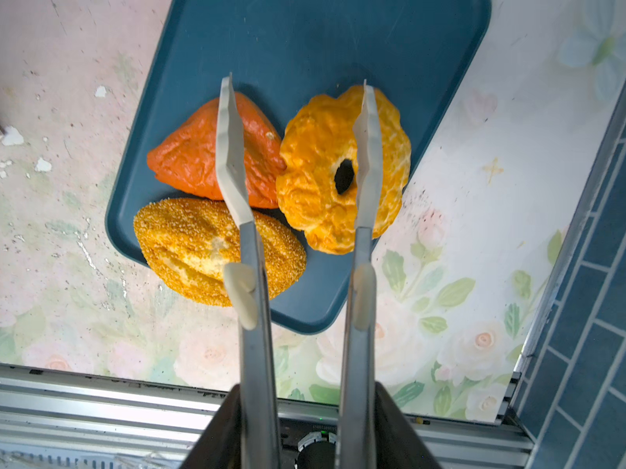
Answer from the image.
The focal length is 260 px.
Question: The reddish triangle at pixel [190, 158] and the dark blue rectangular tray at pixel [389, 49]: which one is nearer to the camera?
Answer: The reddish triangle

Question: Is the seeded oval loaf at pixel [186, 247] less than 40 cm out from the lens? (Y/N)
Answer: Y

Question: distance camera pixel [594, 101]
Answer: 30.4 cm

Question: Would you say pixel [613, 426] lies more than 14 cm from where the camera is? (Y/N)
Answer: Y

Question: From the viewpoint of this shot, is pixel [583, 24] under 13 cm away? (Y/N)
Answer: N

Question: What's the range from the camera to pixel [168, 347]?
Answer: 31.0 cm

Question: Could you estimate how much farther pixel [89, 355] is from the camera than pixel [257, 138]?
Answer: 5.5 cm

